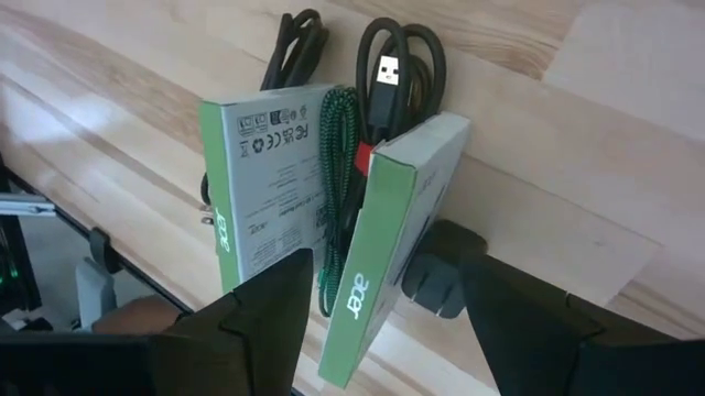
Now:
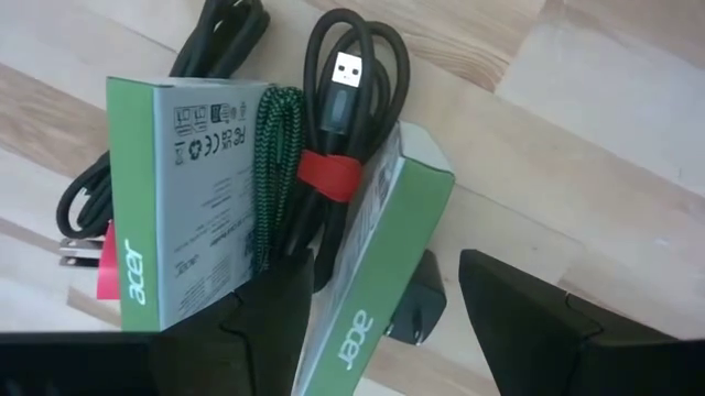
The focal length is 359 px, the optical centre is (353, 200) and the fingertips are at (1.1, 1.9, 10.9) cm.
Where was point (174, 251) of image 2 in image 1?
[246, 217]
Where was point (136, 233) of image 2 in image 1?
[220, 203]
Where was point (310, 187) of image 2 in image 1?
[361, 172]
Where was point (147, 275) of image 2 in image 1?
[228, 232]
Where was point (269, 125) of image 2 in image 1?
[327, 122]
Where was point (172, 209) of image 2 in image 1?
[242, 187]
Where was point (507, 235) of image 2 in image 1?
[563, 228]
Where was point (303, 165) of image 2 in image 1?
[358, 154]
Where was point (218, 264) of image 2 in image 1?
[288, 230]
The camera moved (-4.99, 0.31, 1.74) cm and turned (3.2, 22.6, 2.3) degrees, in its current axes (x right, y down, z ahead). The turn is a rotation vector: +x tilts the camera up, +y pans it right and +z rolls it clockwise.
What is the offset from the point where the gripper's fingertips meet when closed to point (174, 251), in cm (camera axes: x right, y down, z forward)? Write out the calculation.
In image 1: (246, 217)
Lens distortion: small
With the camera's turn undone = (246, 217) rotated by (-3.2, -22.6, -2.3) degrees = (61, 253)
Parallax in x = 61 - 174 = -113 px
Pixels from centre = 61 - 353 = -292 px
Depth = (focal length * move right - pixels from centre * move ahead) / parallax = (359 * (-4.99) - (-292) * 1.74) / (-113) = (-1791.41 - (-508.08)) / (-113) = -1283.33 / (-113) = 11.4 cm
Right of the camera = (x - centre x) * depth / focal length = (174 - 353) * 11.4 / 359 = -5.7 cm
Down from the camera = (y - centre y) * depth / focal length = (251 - 200) * 11.4 / 359 = 1.6 cm
Offset = (right, down, depth) - fingertips = (-5.7, 1.6, 11.4) - (1.1, 1.9, 10.9) = (-6.8, -0.3, 0.5) cm
Would closing now pinch that exact spot? no
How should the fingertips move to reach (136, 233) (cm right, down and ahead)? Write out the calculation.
In image 1: (220, 203)
Lens distortion: small
With the camera's turn undone = (220, 203) rotated by (-3.2, -22.6, -2.3) degrees = (19, 237)
Parallax in x = 19 - 136 = -117 px
Pixels from centre = 19 - 353 = -334 px
Depth = (focal length * move right - pixels from centre * move ahead) / parallax = (359 * (-4.99) - (-334) * 1.74) / (-117) = (-1791.41 - (-581.16)) / (-117) = -1210.25 / (-117) = 10.3 cm
Right of the camera = (x - centre x) * depth / focal length = (136 - 353) * 10.3 / 359 = -6.2 cm
Down from the camera = (y - centre y) * depth / focal length = (233 - 200) * 10.3 / 359 = 0.9 cm
Offset = (right, down, depth) - fingertips = (-6.2, 0.9, 10.3) - (1.1, 1.9, 10.9) = (-7.3, -1.0, -0.6) cm
Would closing now pinch that exact spot? no
